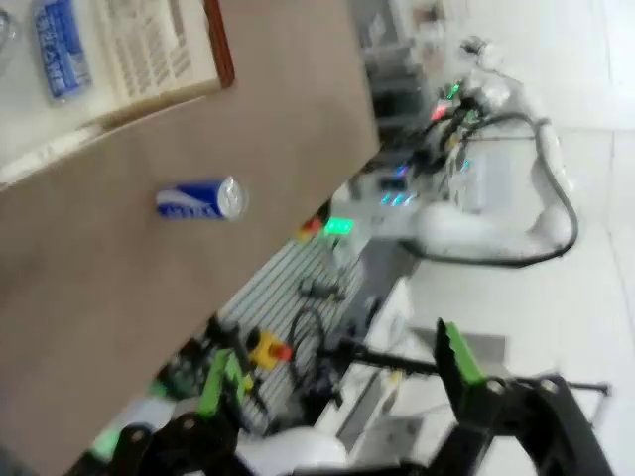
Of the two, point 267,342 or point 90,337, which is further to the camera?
point 267,342

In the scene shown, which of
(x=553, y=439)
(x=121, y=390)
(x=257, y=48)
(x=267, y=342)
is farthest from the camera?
(x=267, y=342)

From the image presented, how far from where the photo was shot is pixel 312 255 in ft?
3.473

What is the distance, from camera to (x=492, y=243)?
2.764 feet

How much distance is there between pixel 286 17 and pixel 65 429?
0.851m

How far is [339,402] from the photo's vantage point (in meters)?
1.043

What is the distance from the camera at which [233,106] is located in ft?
1.894

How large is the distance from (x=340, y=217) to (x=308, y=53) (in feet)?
1.639

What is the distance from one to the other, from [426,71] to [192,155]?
2105mm

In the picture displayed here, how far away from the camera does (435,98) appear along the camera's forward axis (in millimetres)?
2330

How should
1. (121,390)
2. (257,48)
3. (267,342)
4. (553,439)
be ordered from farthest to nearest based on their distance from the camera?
1. (267,342)
2. (257,48)
3. (121,390)
4. (553,439)

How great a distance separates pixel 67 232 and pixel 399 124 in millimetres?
2543

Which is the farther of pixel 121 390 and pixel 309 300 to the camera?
pixel 309 300

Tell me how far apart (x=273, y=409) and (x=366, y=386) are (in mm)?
363

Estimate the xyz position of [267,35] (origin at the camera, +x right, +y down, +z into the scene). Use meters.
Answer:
(-0.100, -0.414, 0.630)

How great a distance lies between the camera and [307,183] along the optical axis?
783 millimetres

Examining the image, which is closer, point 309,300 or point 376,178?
point 309,300

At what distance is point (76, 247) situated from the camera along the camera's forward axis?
0.369 meters

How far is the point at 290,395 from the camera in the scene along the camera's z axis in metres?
1.011

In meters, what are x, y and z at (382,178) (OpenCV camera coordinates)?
(0.579, -0.583, 3.145)

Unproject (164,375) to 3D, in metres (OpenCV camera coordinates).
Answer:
(-0.287, 0.247, 0.601)

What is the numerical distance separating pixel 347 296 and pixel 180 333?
80.5 cm

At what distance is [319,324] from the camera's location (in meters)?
1.119
